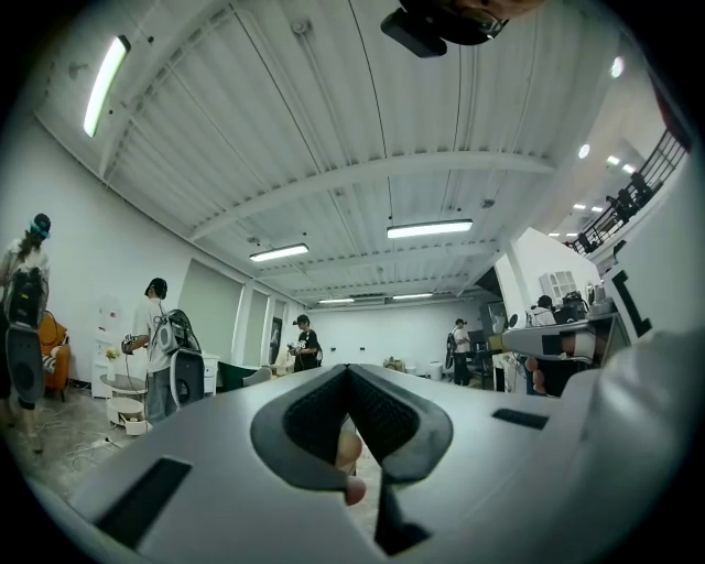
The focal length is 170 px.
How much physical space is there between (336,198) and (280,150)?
86.5 cm

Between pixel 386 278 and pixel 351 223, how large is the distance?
2.322 meters

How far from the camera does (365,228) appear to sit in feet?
8.249

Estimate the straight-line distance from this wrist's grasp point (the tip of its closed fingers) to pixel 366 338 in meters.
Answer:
5.547

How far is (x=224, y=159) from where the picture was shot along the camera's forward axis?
1296mm

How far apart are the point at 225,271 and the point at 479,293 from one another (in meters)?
7.222

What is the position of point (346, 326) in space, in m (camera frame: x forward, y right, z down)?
(5.579, -0.099, 1.536)

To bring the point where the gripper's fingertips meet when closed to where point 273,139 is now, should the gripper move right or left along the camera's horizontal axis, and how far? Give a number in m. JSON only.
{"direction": "left", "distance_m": 0.725}

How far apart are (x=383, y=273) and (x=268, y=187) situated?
315.8 centimetres

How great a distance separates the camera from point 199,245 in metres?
2.439

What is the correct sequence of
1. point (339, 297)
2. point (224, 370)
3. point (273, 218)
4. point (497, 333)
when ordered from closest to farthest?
point (273, 218)
point (224, 370)
point (497, 333)
point (339, 297)

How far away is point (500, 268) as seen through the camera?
282.1 cm

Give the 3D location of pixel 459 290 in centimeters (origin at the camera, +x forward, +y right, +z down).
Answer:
(466.9, 348.1, 26.3)

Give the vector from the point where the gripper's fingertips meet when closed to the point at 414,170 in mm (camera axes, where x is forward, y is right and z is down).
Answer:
(1266, 627, -1142)

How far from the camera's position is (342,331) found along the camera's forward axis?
5566 mm

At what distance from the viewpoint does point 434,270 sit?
153.50 inches

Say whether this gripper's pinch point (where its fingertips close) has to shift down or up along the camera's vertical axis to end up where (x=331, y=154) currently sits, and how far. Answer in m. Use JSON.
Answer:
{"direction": "up", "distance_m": 1.324}

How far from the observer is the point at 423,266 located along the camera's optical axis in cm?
369.9

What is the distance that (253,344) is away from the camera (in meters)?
3.930

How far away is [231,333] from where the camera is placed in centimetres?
333.6

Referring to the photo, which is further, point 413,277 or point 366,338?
point 366,338

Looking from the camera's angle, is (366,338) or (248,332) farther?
(366,338)

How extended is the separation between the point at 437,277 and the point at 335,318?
11.748 ft

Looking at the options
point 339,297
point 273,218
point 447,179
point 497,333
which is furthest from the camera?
point 339,297

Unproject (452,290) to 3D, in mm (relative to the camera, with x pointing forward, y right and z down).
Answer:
(4801, 3278, 266)

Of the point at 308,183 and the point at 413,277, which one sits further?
the point at 413,277

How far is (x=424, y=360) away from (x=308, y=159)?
225.95 inches
